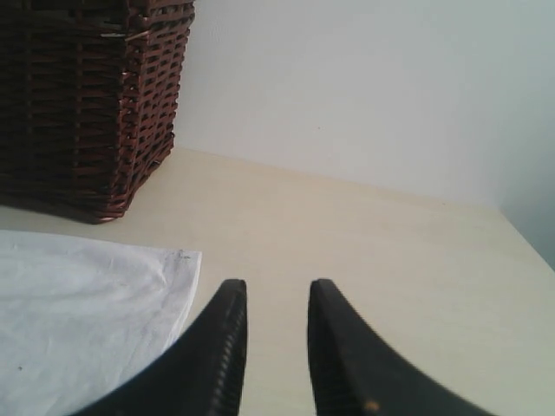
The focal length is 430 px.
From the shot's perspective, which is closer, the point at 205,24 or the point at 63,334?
the point at 63,334

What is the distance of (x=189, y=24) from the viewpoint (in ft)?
1.766

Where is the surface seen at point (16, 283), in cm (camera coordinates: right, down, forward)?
(-21.4, 7.6, 35.7)

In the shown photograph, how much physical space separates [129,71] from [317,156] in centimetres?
34.8

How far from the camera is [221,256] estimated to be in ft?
1.486

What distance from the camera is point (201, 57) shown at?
1.972 feet

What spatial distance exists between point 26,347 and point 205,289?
0.483ft

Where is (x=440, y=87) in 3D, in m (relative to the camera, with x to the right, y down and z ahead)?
(0.232, -0.148, 0.609)

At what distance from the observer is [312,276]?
1.491ft

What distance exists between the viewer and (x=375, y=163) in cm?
67.4

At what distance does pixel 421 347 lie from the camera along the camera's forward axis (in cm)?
39.5

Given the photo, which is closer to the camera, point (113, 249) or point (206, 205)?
point (113, 249)

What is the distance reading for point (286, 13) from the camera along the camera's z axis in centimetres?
56.8

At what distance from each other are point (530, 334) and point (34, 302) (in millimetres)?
470

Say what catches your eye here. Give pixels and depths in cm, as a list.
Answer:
- pale wall (364,87): 61.3 cm

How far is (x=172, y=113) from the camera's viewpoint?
1.977 feet

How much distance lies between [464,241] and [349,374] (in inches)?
22.82

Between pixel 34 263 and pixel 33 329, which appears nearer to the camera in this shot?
pixel 33 329
